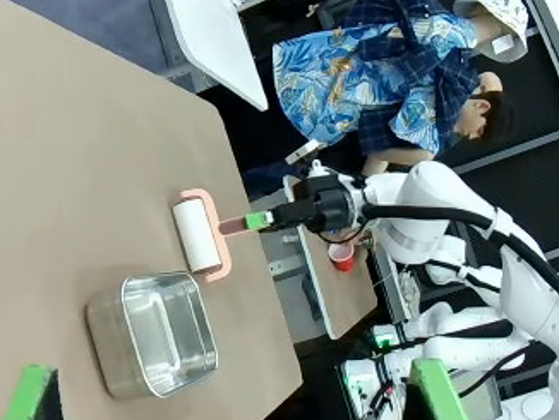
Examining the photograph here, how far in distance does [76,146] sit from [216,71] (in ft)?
2.481

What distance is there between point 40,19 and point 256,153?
147.4 cm

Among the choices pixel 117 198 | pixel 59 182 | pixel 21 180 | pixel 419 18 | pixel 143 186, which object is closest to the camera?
pixel 21 180

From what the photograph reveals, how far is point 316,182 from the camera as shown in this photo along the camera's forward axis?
0.973 meters

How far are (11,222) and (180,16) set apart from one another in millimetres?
859

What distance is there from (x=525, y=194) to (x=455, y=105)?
8.390ft

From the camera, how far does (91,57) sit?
80.2 cm

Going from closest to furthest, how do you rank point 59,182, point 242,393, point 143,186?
point 59,182 → point 143,186 → point 242,393

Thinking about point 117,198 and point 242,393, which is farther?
point 242,393

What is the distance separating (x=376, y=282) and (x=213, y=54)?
178.0cm

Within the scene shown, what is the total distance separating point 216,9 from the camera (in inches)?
62.06

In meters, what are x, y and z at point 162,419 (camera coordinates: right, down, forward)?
(-0.130, 0.237, 0.669)

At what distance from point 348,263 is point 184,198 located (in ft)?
5.779

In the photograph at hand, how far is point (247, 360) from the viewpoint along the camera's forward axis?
0.956m

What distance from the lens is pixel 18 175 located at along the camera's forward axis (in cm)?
56.8

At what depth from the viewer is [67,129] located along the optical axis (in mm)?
688

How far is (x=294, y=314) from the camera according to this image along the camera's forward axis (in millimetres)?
2194

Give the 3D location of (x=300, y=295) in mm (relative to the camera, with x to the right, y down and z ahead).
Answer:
(78, 303, 2195)

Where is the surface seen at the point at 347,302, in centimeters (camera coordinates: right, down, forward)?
(26.6, 35.9, 240.4)

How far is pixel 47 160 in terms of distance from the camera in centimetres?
62.9

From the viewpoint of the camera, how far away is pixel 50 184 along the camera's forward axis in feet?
2.029

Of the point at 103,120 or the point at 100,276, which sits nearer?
the point at 100,276
